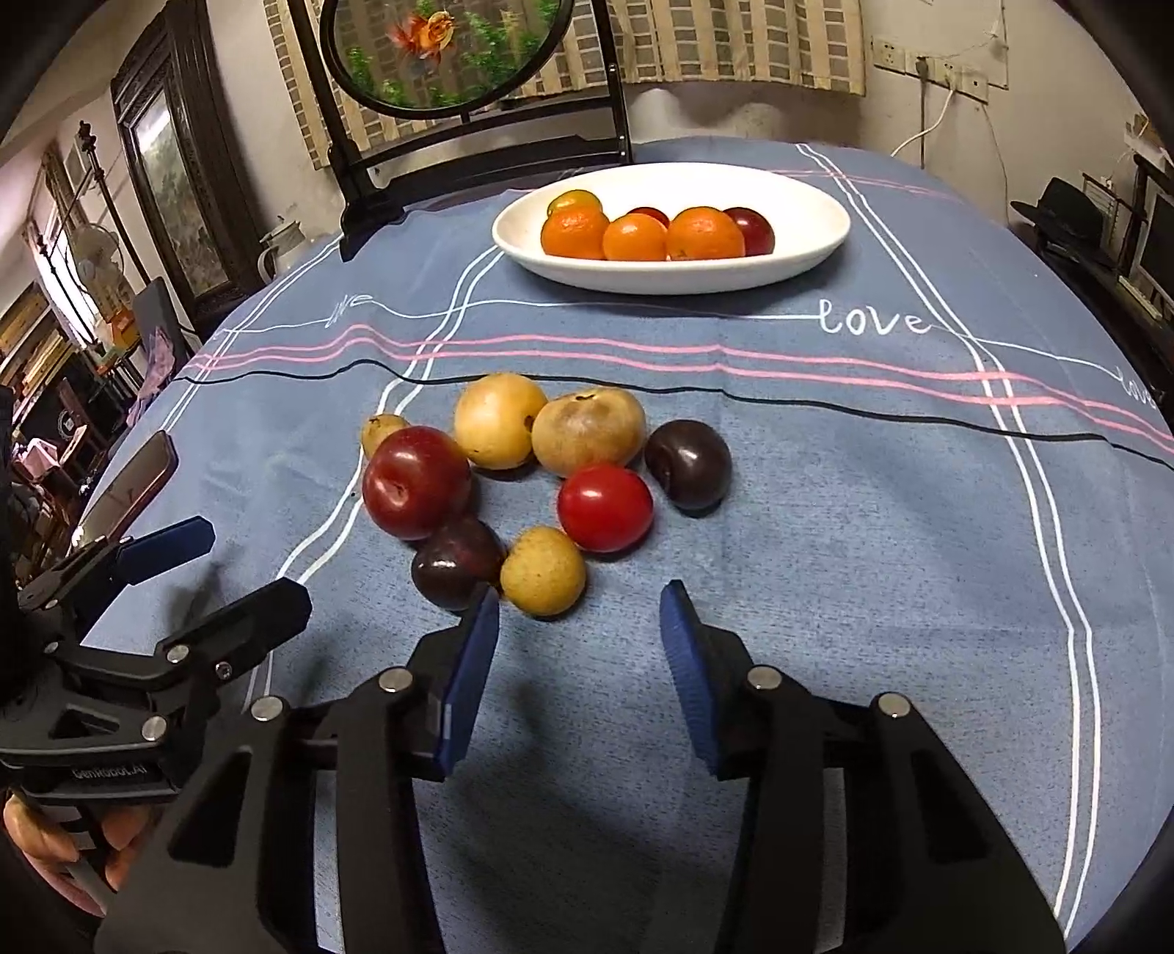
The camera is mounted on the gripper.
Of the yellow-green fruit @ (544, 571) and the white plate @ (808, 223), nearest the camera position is the yellow-green fruit.
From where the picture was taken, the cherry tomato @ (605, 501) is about 13 centimetres away.
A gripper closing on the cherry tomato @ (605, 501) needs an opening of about 3 centimetres.
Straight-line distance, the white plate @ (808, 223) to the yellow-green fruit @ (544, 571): 30 centimetres.
